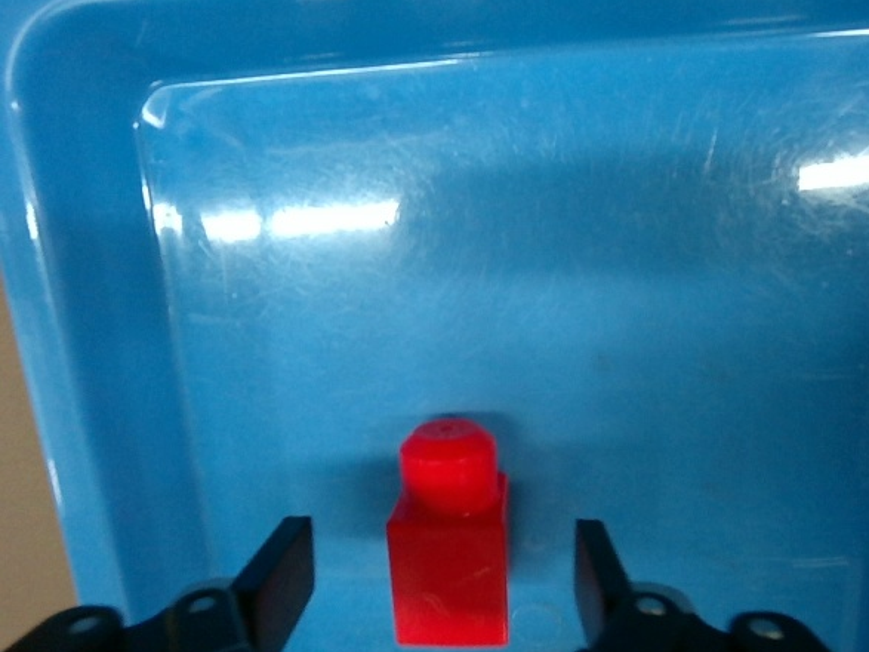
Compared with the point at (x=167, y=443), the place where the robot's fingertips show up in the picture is lower.
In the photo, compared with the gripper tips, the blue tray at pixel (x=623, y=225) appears higher.
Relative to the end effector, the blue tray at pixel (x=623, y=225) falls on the right.
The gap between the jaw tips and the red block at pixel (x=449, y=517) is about 2.5 centimeters.
